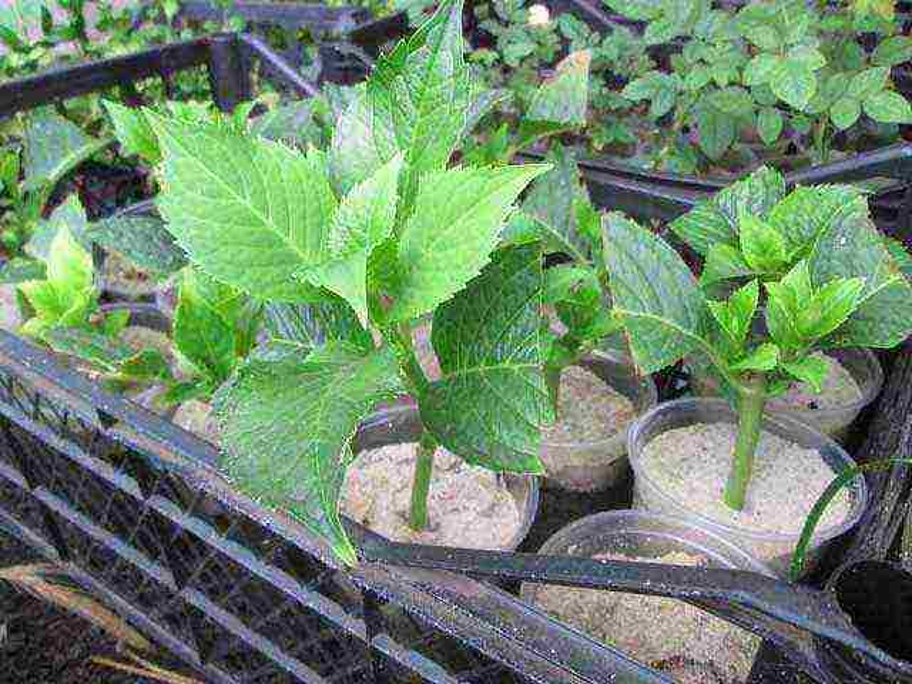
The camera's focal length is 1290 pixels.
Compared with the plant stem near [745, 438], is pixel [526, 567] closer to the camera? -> Yep.
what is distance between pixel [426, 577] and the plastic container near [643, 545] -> Estimated: 13.0 cm.
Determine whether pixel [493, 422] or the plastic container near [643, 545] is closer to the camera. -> Pixel [493, 422] is nearer the lens.
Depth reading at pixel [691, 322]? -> It's about 40.0 cm away.
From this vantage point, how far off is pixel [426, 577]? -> Around 33.8 cm.
